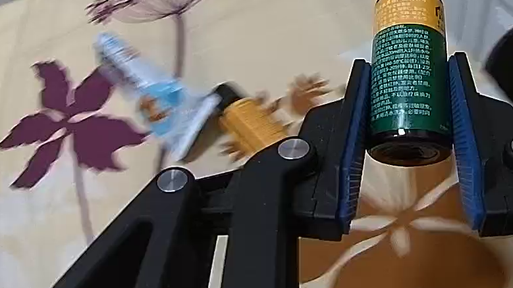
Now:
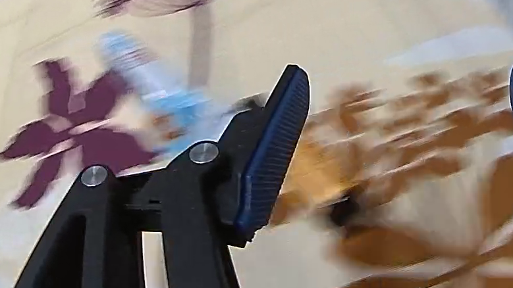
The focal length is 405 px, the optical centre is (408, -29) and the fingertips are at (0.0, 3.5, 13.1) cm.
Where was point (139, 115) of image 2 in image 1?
[128, 103]
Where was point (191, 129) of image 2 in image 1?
[173, 111]
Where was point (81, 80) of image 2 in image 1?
[73, 77]
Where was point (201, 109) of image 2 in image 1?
[182, 93]
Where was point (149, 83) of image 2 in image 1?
[138, 74]
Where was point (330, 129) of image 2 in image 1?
[284, 111]
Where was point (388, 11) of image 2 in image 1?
[340, 15]
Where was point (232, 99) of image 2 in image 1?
[209, 87]
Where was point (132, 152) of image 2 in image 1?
[121, 135]
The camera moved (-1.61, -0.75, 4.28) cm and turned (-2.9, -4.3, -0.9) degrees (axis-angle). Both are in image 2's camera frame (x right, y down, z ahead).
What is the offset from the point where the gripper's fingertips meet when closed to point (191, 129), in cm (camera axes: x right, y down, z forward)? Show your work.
Same point in image 1: (173, 111)
Lens distortion: significant, but it mostly cancels in the depth
Corrected for the turn = (173, 111) rotated by (2.9, 4.3, 0.9) degrees = (213, 80)
Disparity in y = 80 − 129 = -49 px
Pixels from centre = 80 − (-29) = 109 px
Depth = (focal length × move down − pixels from centre × move ahead) / disparity = (405 × (-0.75) − 109 × 4.28) / (-49) = (-303.75 − 466.52) / (-49) = -770.27 / (-49) = 15.7 cm
Right of the camera ≈ -10.0 cm
Down from the camera ≈ 7.3 cm
From the fingertips = (right, down, depth) − fingertips = (-10.0, 7.3, 15.7) − (0.0, 3.5, 13.1) = (-10.0, 3.8, 2.6) cm
Between the fingers? no
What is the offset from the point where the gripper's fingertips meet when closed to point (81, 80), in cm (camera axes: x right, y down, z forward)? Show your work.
Same point in image 1: (73, 77)
Lens distortion: too large to triangulate
Depth by eye ≈ 18.8 cm
Right of the camera ≈ -20.9 cm
Down from the camera ≈ 7.0 cm
From the fingertips = (right, down, depth) − fingertips = (-20.9, 7.0, 18.8) − (0.0, 3.5, 13.1) = (-20.9, 3.5, 5.7) cm
Between the fingers? no
